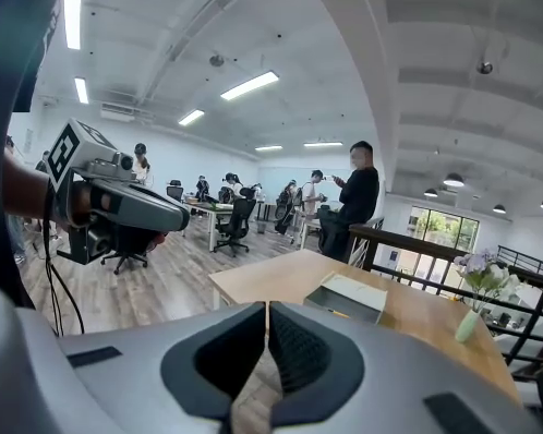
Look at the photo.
- Let me check the distance from the box at column 351, row 297 to the point at column 375, row 101. [m]
= 1.66
- The box at column 351, row 297 and the point at column 347, row 255: which is further from the camera?
= point at column 347, row 255
- How far apart are the point at column 234, row 266 and the point at column 377, row 214 in real space, point to point, in m?
= 5.09
